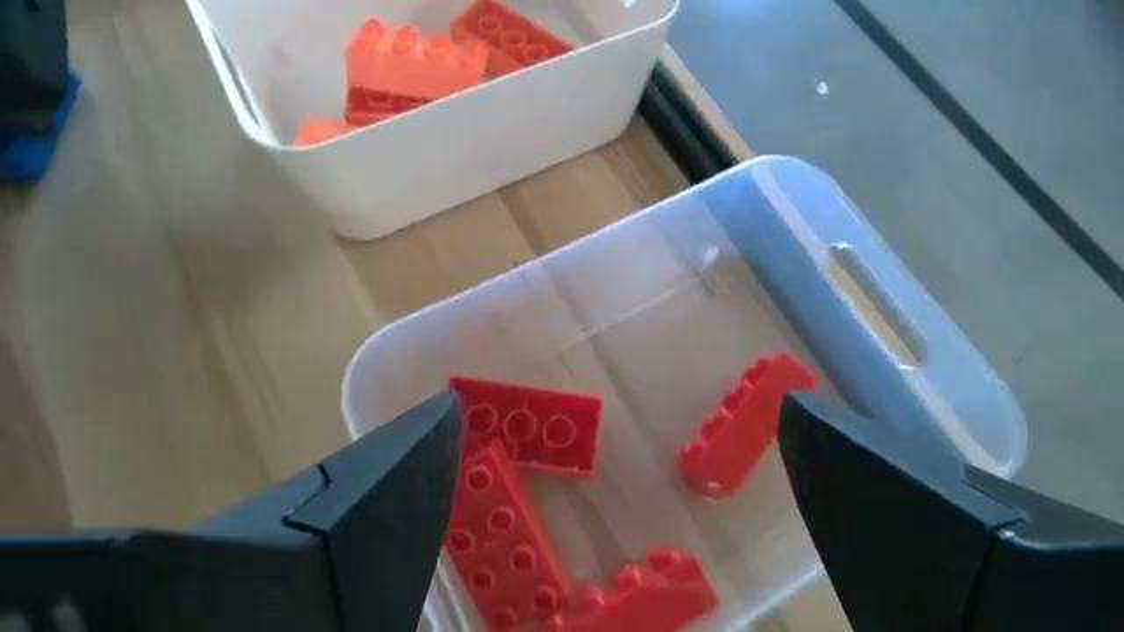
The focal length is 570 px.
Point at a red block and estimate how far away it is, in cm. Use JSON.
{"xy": [720, 457], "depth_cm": 22.5}
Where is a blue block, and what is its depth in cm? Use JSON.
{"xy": [25, 148], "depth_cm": 27.8}
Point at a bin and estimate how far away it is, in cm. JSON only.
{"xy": [750, 271], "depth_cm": 29.4}
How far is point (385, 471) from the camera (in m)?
0.07
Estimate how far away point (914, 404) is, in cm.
24.7
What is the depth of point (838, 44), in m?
1.59
